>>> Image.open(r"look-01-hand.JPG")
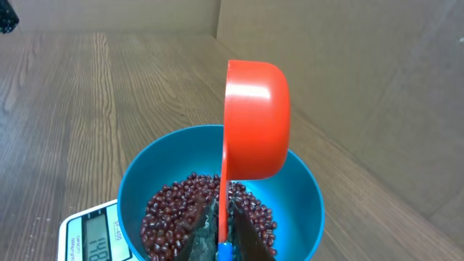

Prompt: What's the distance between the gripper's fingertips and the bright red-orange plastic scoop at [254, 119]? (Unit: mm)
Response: 40 mm

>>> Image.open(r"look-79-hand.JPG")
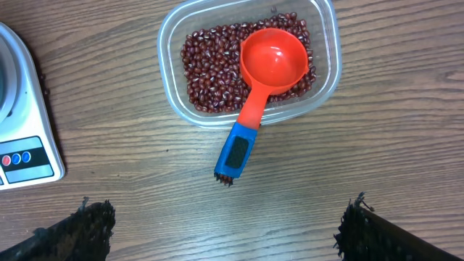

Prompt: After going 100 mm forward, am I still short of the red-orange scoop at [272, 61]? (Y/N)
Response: Y

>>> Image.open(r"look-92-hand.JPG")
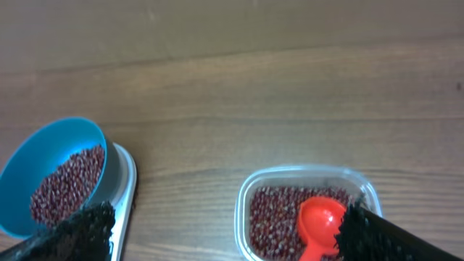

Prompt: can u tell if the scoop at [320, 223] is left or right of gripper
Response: Right

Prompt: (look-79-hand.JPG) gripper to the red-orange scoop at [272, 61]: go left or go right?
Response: Right

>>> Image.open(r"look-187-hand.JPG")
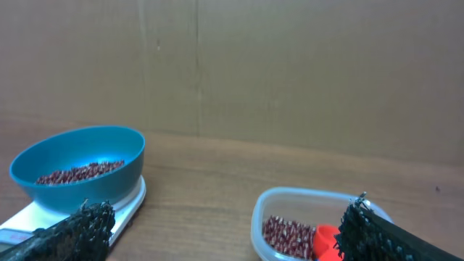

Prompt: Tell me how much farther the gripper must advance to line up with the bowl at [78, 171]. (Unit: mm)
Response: 247 mm

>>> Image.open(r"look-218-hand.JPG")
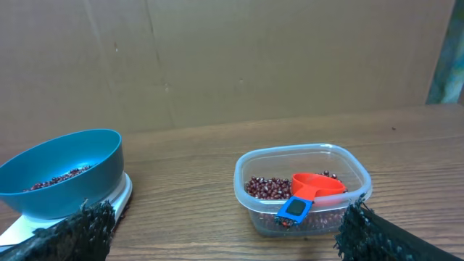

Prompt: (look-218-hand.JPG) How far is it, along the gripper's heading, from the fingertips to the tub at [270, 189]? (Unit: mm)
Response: 200 mm

